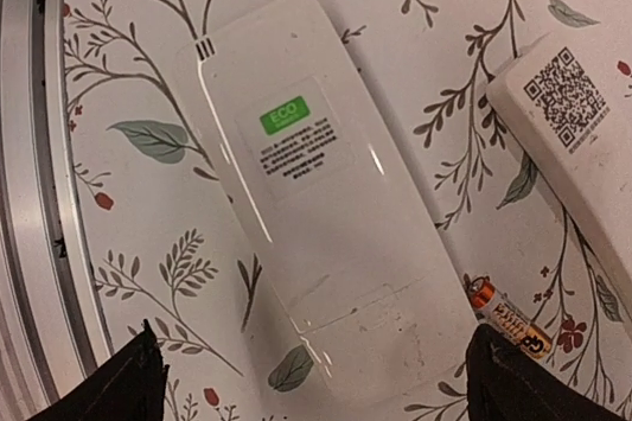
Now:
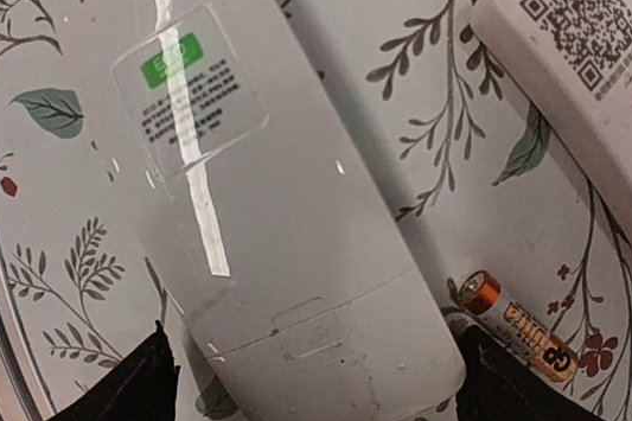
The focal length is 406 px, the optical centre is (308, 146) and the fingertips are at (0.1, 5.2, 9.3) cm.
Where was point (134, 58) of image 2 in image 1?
[254, 111]
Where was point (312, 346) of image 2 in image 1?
[379, 320]
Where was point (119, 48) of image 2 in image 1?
[240, 101]
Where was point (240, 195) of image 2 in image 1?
[333, 213]
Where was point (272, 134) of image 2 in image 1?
[359, 172]
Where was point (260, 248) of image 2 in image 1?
[345, 250]
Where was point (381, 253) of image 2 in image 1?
[426, 252]
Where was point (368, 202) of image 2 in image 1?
[421, 219]
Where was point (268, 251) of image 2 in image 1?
[351, 252]
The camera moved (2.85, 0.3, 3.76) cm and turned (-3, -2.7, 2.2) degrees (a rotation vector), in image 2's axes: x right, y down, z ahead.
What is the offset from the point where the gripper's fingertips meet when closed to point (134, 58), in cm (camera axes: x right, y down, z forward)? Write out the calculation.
In image 1: (254, 111)
Lens distortion: too large to triangulate
Depth by eye ≈ 8.7 cm
Right of the camera ≈ -4.0 cm
Down from the camera ≈ -2.0 cm
Offset = (right, down, depth) - fingertips = (-4.0, -2.0, 8.7) - (0.1, 5.2, 9.3) = (-4.1, -7.2, -0.6) cm
Would closing now pinch that exact spot? no
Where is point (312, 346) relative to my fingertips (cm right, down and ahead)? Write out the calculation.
In image 1: (379, 320)
Lens distortion: too large to triangulate
Depth by eye ≈ 8.1 cm
Right of the camera ≈ 0.1 cm
Down from the camera ≈ 4.4 cm
Offset = (right, down, depth) - fingertips = (0.1, 4.4, 8.1) - (0.1, 5.2, 9.3) = (0.0, -0.8, -1.2) cm
Would closing now pinch that exact spot? maybe
